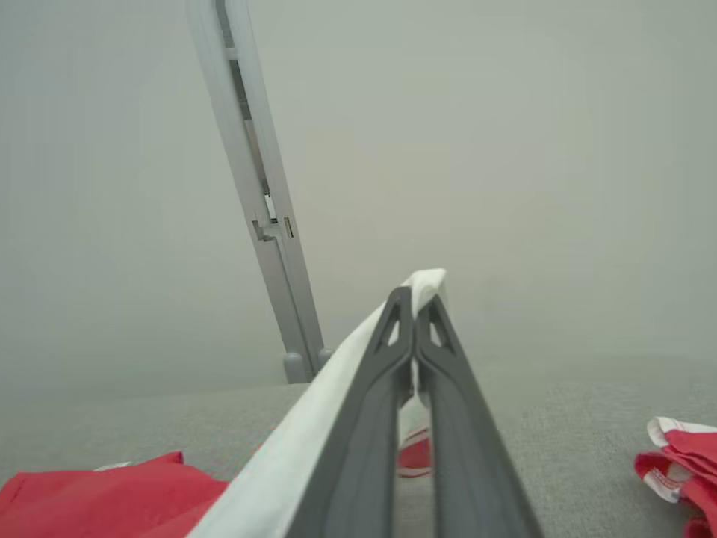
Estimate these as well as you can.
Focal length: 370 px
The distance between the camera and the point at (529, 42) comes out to 0.504 meters.
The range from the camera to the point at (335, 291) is 0.680 meters.
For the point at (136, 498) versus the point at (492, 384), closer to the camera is the point at (136, 498).
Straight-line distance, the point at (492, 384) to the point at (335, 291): 0.363 meters.
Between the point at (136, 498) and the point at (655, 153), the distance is 0.768 meters.
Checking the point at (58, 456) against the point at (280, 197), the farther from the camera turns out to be the point at (280, 197).
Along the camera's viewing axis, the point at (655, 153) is 0.538 meters out.
